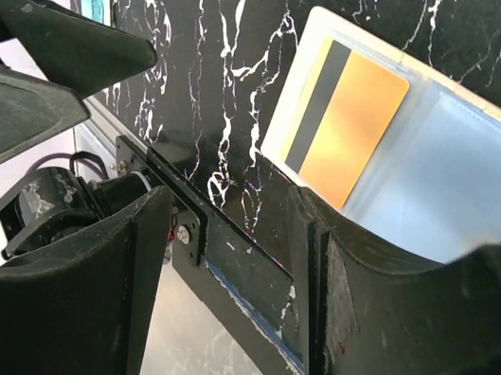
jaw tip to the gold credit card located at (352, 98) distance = 9.0 centimeters
